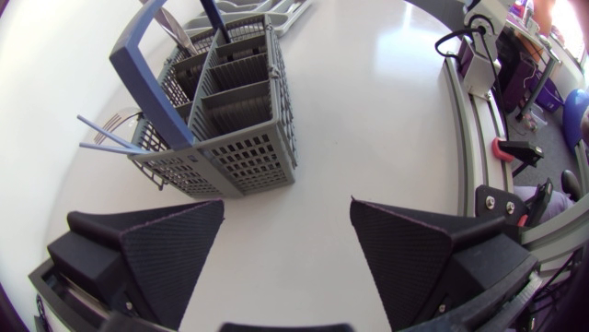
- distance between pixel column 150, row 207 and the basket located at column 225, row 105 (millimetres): 206
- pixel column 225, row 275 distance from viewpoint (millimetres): 199
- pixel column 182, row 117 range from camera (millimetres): 203
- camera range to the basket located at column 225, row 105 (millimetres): 199
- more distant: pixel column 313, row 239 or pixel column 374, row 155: pixel column 374, row 155
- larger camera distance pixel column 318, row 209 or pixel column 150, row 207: pixel column 150, row 207
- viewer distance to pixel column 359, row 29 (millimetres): 405
